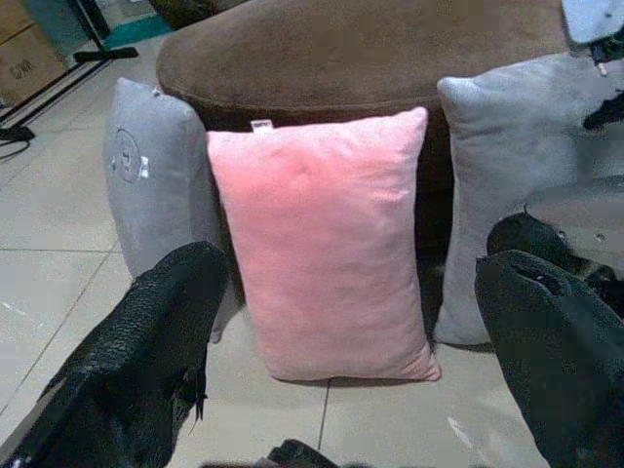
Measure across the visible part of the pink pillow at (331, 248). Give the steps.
True size ≈ 23.7 cm
Edge pixels: (236, 253), (414, 244)
Size in pixels = √((414 − 236)² + (253 − 244)²) = 178 px
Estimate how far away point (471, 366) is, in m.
0.63
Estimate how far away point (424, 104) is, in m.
0.48
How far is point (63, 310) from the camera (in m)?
0.85
